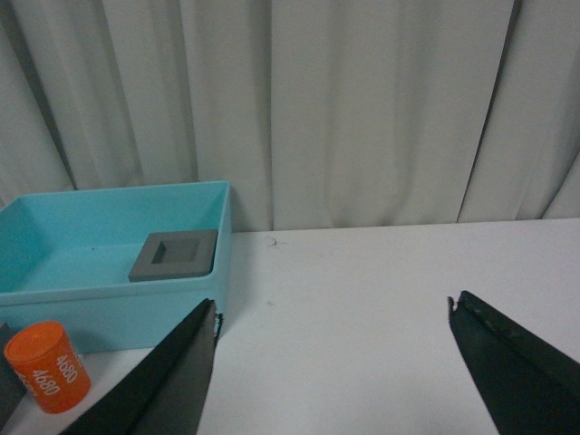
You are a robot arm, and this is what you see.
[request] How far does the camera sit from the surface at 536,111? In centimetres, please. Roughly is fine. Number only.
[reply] 50
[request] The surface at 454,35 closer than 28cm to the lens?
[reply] No
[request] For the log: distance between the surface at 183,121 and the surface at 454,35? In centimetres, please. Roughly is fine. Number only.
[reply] 38
